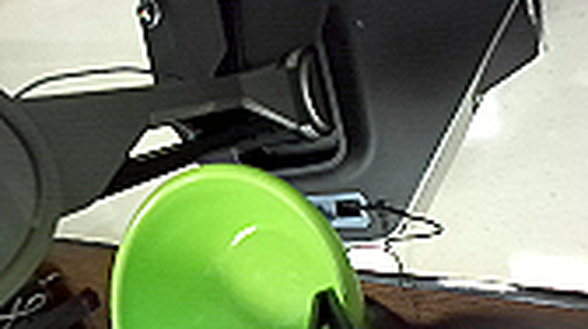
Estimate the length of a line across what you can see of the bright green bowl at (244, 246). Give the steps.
True span ≈ 11.7 cm
Opposite edges: (120, 246), (341, 246)
Apparent span = 341 - 120 = 221 px
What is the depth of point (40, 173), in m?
0.18
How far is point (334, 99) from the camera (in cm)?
42.4
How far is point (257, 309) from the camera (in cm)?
18.2
